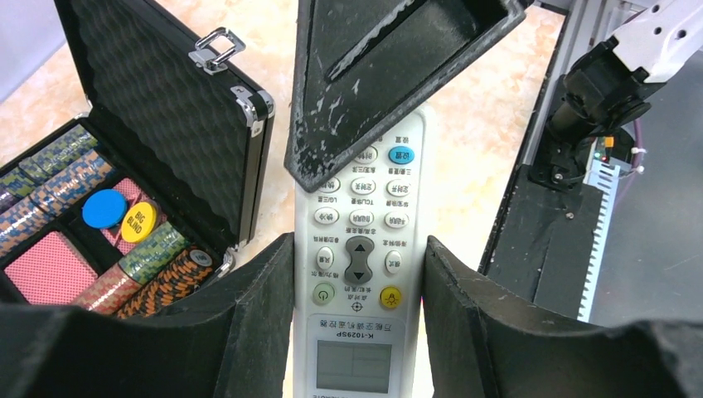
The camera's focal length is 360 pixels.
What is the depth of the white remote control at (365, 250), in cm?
13.1
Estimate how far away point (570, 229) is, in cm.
46.1
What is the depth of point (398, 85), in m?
0.105
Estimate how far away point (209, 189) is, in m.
0.398
